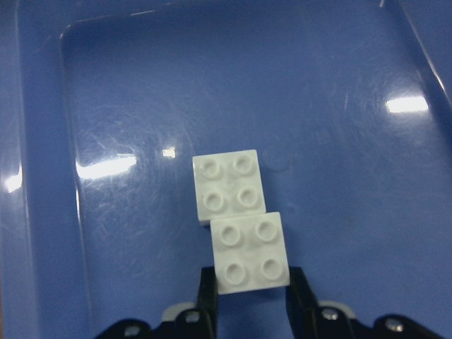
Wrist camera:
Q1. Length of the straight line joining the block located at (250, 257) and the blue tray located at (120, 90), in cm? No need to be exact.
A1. ~12 cm

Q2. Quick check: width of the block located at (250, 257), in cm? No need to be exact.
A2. ~3 cm

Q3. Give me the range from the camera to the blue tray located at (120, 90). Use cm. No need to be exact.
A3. ~19 cm

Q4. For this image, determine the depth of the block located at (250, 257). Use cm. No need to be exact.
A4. ~14 cm

